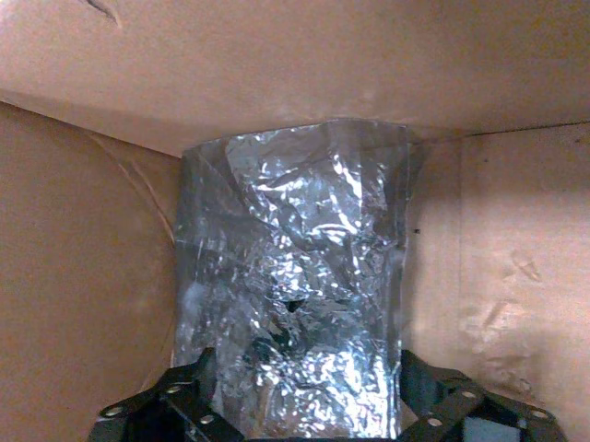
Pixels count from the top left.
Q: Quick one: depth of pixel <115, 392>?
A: The depth is 0.217 m.
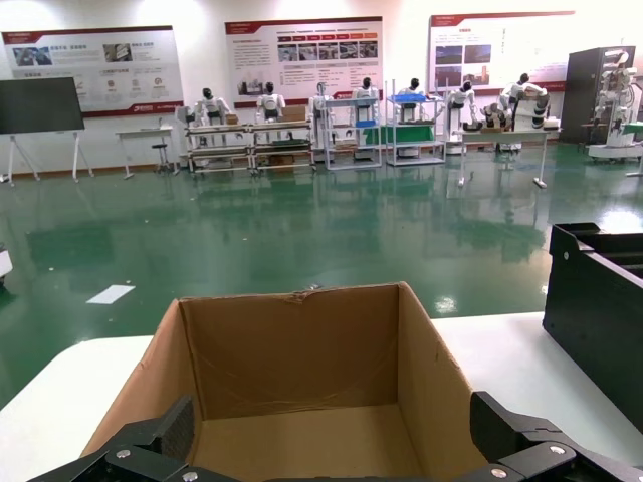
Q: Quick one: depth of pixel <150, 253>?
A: The depth is 3.379 m.
